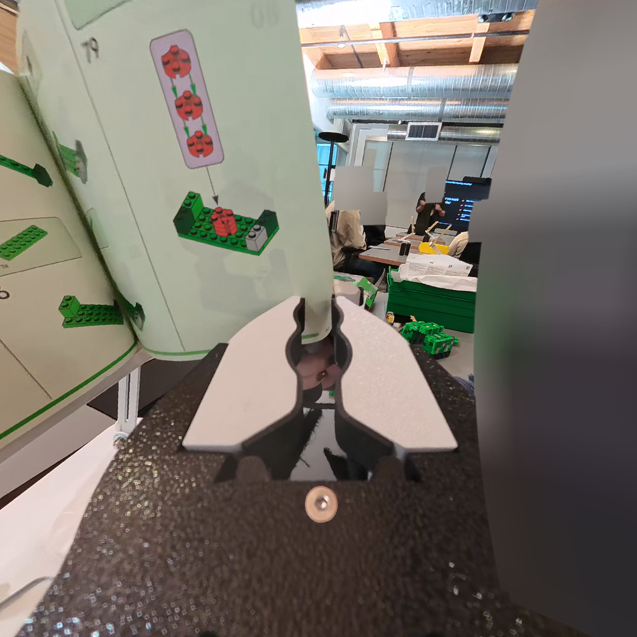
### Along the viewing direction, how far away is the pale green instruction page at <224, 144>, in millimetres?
About 117 millimetres.

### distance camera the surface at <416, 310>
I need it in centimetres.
About 81.4 centimetres.

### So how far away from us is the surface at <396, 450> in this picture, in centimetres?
About 6.3 centimetres.

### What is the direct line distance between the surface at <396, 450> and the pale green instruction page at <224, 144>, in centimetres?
About 13.4 centimetres.

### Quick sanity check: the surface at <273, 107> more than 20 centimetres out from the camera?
No.

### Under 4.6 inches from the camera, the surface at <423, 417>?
Yes.

